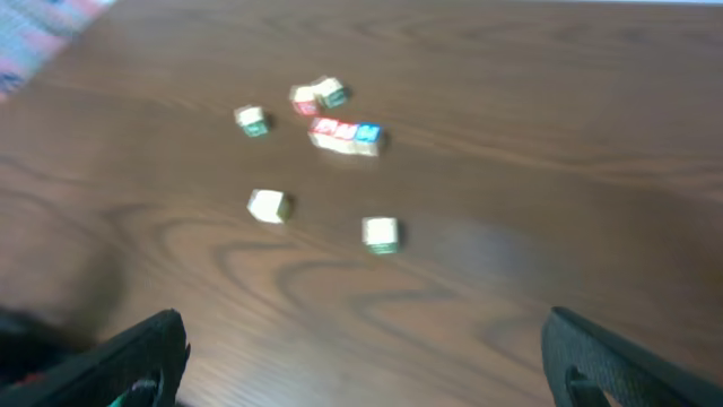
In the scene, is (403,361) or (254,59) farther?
(254,59)

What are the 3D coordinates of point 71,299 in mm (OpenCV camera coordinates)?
(-379, 129, 480)

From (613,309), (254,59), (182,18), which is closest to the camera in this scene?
(613,309)

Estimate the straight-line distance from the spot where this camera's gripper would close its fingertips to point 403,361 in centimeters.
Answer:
30.0

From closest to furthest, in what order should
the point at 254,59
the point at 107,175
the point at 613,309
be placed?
the point at 613,309, the point at 107,175, the point at 254,59

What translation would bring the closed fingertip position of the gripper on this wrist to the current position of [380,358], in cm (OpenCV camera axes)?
(2.3, 12.4, 27.5)

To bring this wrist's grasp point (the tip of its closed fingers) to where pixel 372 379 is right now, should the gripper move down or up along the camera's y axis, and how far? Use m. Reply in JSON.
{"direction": "down", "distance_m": 0.141}

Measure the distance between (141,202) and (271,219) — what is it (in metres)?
0.23

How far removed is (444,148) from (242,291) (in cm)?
31.3

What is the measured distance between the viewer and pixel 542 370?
337mm

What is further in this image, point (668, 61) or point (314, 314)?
point (668, 61)

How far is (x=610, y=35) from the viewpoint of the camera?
1.750ft

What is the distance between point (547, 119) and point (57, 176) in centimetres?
77.1

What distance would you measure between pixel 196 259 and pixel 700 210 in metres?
0.58

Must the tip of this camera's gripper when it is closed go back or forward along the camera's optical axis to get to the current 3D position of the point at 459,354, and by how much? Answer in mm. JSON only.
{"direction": "forward", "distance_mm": 263}

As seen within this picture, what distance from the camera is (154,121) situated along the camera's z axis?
638 millimetres

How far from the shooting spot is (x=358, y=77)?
0.59 metres

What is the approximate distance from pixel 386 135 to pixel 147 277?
14.61 inches

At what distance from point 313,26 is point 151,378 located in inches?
28.05

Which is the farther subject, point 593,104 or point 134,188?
point 134,188

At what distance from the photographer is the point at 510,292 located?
378 mm

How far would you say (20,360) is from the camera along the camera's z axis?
1.454ft

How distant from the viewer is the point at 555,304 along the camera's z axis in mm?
364

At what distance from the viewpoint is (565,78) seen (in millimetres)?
509

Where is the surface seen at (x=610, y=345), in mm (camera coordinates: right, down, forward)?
(49, 28, 71)

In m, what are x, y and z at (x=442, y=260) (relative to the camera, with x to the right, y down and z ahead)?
(0.094, 0.066, 0.410)

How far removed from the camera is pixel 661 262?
1.192 ft
